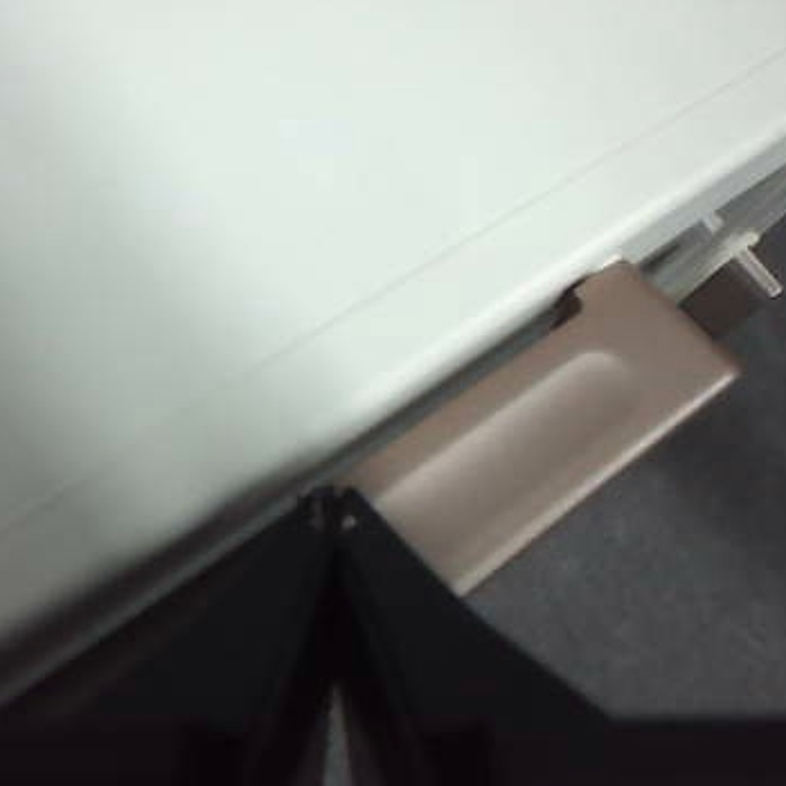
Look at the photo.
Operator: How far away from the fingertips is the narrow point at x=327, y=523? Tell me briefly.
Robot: The straight-line distance between the gripper tips and the narrow point at x=327, y=523 is 0.7 centimetres.
